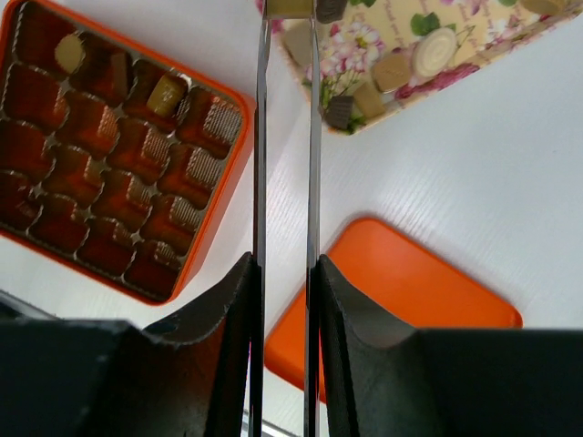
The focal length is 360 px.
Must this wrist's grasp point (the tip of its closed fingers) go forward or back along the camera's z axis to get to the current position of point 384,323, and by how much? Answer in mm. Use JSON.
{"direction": "back", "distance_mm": 72}

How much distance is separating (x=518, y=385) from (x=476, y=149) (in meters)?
0.295

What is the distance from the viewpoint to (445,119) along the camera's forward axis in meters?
0.282

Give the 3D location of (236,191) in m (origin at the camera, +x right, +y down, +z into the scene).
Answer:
(-0.050, -0.023, 0.314)

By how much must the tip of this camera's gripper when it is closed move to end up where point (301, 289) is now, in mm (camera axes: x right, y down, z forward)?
(10, 49, 186)

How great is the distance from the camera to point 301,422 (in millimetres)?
377

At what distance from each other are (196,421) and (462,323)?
0.323 m

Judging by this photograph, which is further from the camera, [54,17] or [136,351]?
[54,17]

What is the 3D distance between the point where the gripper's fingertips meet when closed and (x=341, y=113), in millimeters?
159

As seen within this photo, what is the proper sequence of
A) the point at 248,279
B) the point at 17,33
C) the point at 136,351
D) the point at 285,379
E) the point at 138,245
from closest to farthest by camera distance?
the point at 136,351, the point at 248,279, the point at 17,33, the point at 138,245, the point at 285,379

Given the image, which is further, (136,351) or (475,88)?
(475,88)

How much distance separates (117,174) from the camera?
28.3 centimetres

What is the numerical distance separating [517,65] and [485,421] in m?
0.313

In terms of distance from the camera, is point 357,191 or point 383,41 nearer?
point 383,41

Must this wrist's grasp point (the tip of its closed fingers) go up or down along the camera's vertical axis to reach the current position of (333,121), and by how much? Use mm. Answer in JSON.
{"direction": "up", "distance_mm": 93}

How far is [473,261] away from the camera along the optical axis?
31.2 cm

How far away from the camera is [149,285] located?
0.979 ft

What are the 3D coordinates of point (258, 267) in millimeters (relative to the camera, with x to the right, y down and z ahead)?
(-12, 18, 128)

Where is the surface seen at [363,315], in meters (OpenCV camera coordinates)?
(0.016, 0.023, 0.083)

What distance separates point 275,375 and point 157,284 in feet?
0.511

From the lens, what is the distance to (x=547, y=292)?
31.4 centimetres

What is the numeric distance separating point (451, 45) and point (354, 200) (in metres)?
0.136

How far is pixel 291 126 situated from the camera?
295 mm

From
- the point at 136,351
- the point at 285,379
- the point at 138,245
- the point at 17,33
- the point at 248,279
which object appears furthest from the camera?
the point at 285,379

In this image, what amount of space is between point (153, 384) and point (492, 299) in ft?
1.118

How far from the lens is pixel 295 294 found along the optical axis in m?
0.337

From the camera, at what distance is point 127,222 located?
0.290 meters
